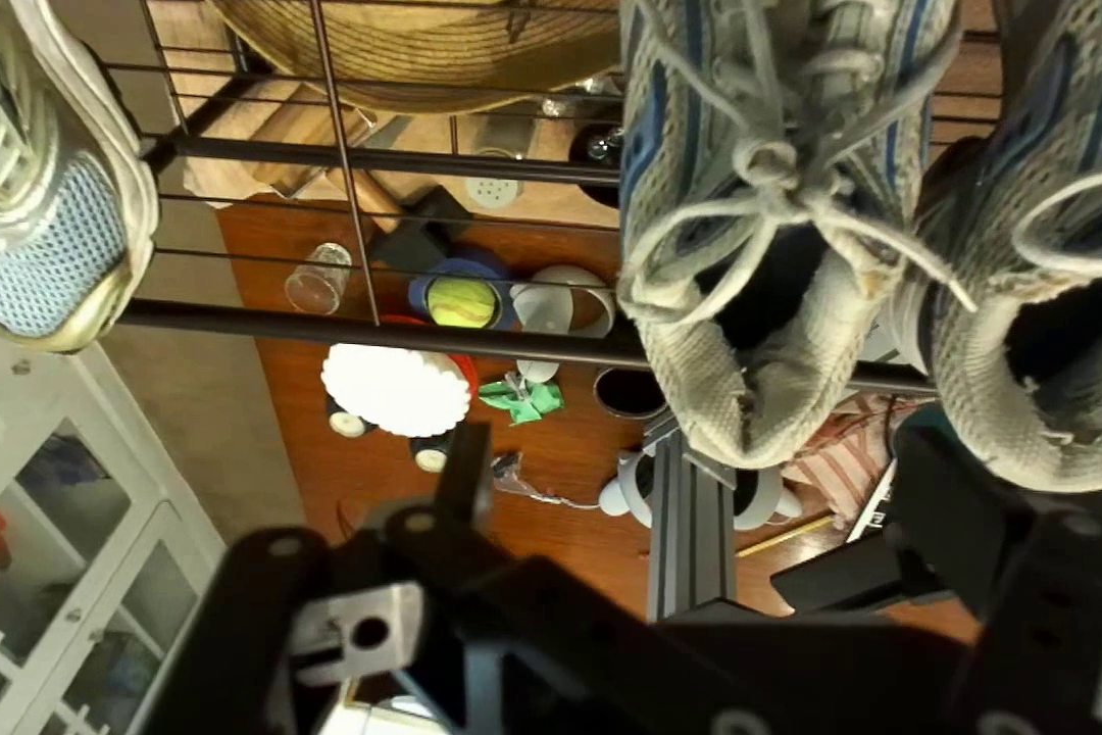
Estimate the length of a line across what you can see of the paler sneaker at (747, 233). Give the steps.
Actual span ≈ 8.2 cm
Edge pixels: (621, 233), (910, 233)
Span in the image = 910 − 621 = 289 px
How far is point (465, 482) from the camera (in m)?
0.129
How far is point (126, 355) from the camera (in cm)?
200.5
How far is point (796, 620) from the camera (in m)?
0.097
